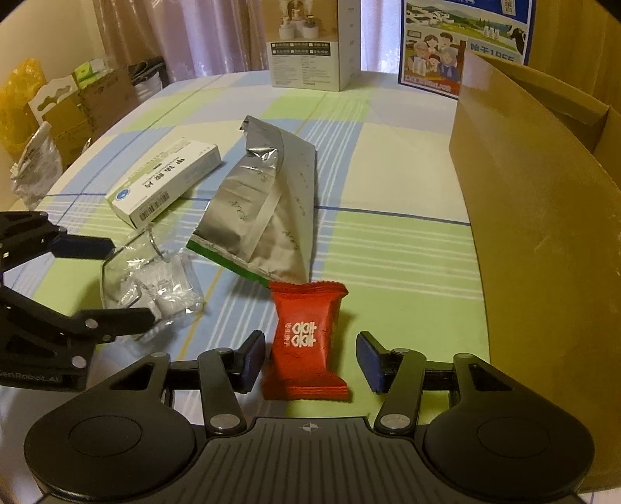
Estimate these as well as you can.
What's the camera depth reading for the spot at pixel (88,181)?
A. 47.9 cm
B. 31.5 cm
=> B
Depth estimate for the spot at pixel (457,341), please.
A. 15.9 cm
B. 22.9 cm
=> A
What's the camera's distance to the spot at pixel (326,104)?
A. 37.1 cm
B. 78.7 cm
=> A
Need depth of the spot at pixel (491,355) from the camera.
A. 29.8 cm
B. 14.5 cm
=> B
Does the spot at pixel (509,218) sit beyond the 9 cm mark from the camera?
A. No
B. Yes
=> B
